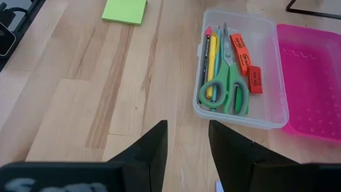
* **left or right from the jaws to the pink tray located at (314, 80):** right
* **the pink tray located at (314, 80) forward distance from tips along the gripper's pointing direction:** 21.1 cm
